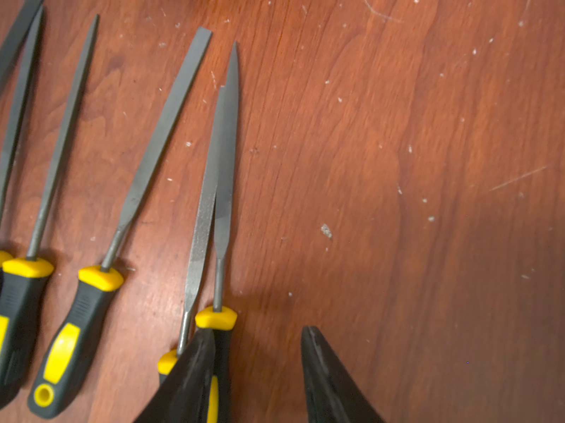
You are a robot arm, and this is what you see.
For this photo, is point [311, 340] or point [277, 149] closer to the camera? point [311, 340]
Estimate depth: point [457, 95]. about 11.7 cm
Please report the distance between the lens and point [187, 229]. about 10.7 cm
I'm wondering how far point [187, 229] is from point [226, 298]. about 3.4 cm
Please tell me the depth of point [226, 298] as seen from the camera. about 10.7 cm
